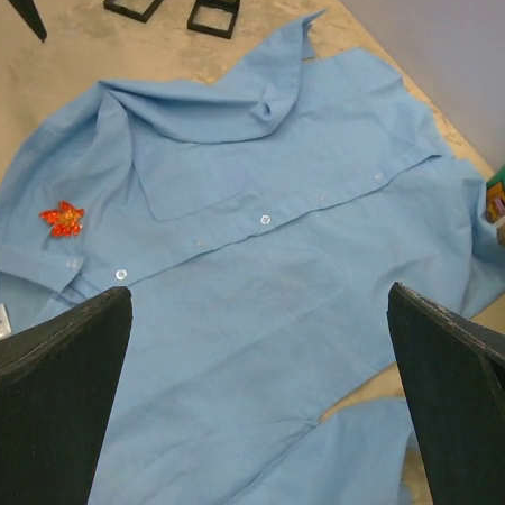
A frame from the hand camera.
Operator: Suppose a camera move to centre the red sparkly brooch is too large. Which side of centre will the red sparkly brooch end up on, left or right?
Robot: Right
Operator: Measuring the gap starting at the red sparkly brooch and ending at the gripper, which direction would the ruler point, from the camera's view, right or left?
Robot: Right
